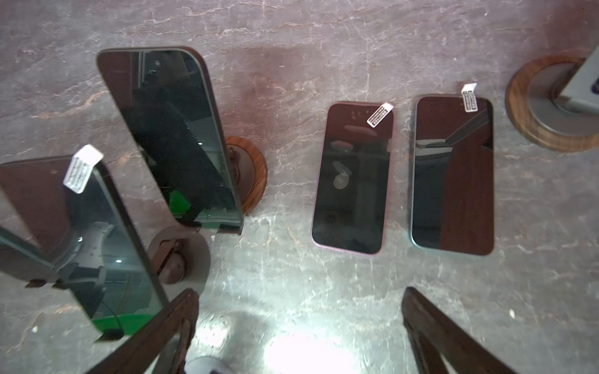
- Sideways distance, fingertips to the phone at [348, 221]? [inches] Return JSON. Positive means right.
- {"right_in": 2.2}
- camera to the phone at [348, 221] distance pls
[inches] Return JSON.
- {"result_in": 8.3}
